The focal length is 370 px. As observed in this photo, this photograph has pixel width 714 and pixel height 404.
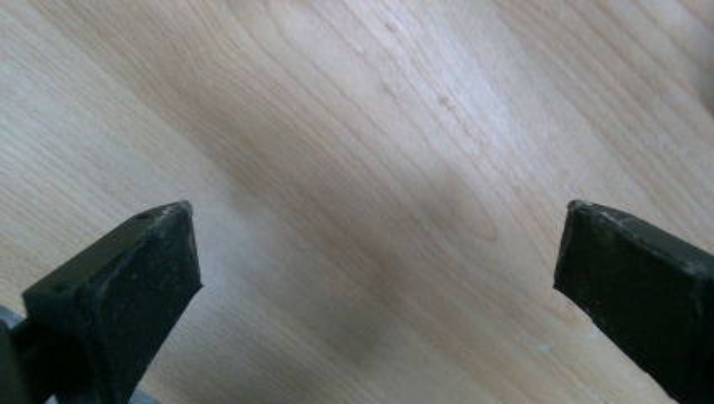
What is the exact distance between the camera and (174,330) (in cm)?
12.4

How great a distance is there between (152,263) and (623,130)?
5.61 inches

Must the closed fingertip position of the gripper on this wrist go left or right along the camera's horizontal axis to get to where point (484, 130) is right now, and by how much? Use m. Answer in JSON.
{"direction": "right", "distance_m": 0.032}

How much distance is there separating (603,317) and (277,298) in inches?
3.65

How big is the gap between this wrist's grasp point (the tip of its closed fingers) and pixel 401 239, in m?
0.014

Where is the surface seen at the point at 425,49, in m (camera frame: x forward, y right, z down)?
(0.109, 0.021, -0.045)

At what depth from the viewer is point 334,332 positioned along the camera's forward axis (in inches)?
5.09

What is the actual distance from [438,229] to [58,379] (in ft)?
0.333

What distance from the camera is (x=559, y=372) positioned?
0.142 m

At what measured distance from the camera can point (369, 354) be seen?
133mm

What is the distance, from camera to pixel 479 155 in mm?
119

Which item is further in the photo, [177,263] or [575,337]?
[575,337]

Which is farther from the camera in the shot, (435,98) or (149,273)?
(435,98)

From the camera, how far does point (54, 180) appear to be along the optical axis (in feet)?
0.358

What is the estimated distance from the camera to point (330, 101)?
4.35 inches

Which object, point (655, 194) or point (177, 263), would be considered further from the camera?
point (655, 194)

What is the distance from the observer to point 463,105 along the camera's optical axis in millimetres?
114

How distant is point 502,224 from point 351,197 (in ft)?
0.174

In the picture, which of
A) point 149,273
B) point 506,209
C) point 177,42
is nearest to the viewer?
point 149,273

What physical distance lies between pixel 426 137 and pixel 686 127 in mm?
90

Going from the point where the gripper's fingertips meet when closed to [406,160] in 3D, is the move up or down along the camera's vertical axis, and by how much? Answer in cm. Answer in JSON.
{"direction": "up", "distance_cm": 2.0}

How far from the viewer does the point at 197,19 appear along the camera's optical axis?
0.102 m

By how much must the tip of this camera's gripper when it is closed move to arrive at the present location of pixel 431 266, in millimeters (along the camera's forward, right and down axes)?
(14, 17, 16)

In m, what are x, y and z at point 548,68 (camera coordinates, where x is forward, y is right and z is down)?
(0.114, 0.060, -0.042)

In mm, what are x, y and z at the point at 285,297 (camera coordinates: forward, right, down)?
(124, -24, 32)

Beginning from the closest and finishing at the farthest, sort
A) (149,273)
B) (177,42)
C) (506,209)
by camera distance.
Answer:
(149,273) < (177,42) < (506,209)

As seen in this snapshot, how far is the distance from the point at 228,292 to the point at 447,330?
0.079 metres
